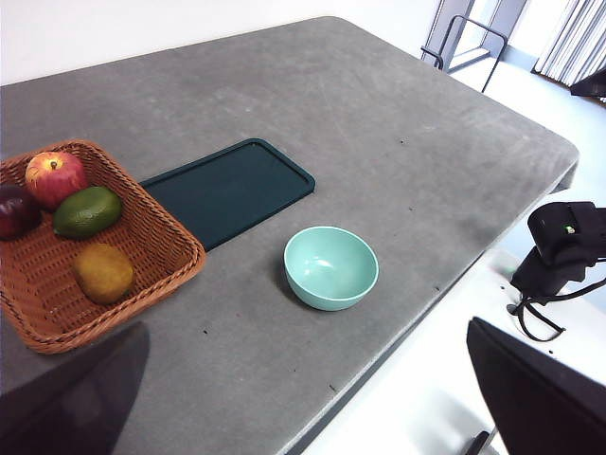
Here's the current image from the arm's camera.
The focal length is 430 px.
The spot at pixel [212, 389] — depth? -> 458 mm
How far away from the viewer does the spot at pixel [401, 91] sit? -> 1019 mm
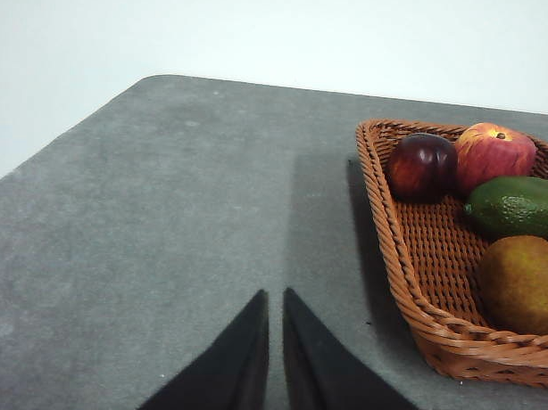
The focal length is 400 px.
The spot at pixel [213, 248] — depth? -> 324 mm
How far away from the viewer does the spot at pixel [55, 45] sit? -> 690 mm
